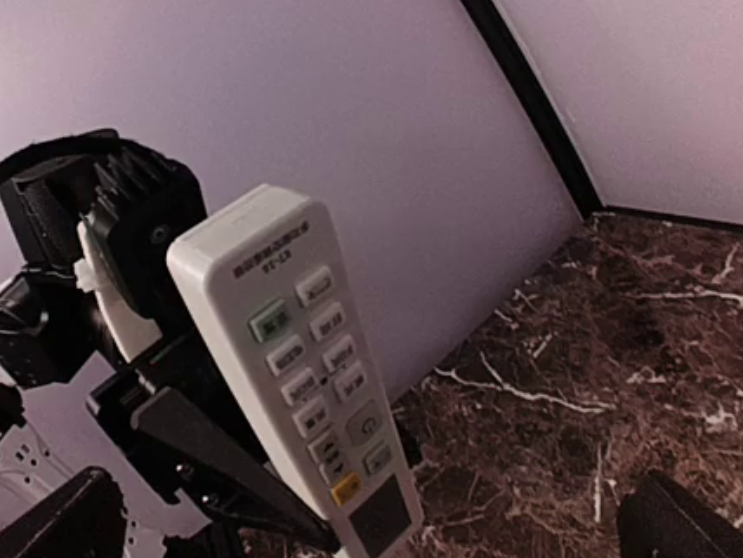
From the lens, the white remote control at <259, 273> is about 127 millimeters away.
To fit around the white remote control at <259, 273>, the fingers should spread 36 millimeters.
